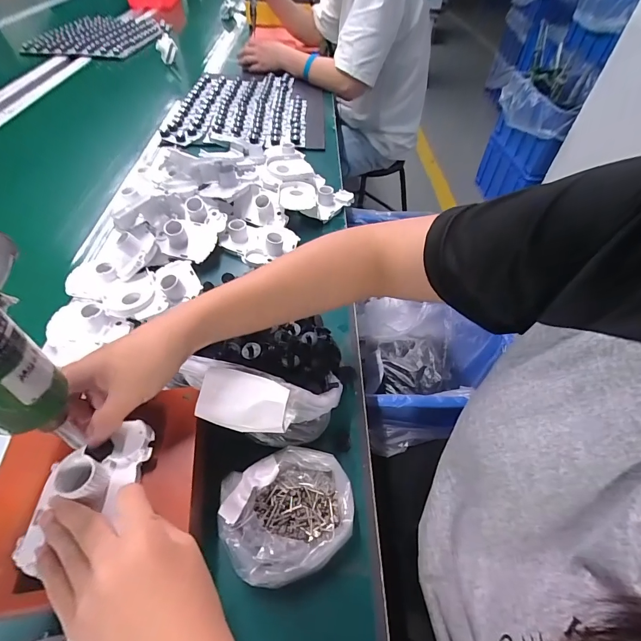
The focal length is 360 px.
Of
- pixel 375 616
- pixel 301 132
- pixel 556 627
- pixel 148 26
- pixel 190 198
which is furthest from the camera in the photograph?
pixel 148 26

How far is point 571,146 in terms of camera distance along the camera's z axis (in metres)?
1.230

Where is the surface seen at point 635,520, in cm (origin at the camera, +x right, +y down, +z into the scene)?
(16.5, 10.5, 18.9)

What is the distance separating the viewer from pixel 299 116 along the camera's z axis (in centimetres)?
87.1

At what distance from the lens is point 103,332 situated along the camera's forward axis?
1.450 ft

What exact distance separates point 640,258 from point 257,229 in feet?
1.603

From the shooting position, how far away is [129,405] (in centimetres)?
27.5

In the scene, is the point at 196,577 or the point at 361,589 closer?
the point at 196,577

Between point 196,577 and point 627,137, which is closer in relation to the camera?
point 196,577

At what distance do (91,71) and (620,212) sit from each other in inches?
57.39

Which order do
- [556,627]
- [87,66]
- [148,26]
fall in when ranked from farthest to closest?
[148,26] > [87,66] > [556,627]

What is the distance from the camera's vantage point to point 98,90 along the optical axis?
3.849 ft

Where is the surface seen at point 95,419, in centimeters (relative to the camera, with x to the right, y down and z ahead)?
(-17.0, 7.5, 27.2)

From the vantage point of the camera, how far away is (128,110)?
1233mm

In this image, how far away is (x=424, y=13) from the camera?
2.921 ft

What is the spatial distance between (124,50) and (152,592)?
1.463 m

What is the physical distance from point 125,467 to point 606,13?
6.340 feet

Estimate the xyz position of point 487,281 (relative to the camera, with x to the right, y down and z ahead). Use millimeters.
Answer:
(124, -29, 267)

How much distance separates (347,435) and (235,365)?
0.143 m

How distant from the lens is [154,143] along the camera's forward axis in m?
0.791

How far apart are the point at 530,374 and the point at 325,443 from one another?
0.208 metres

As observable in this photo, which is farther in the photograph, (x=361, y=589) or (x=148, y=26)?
(x=148, y=26)

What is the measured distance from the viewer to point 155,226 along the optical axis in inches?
20.88
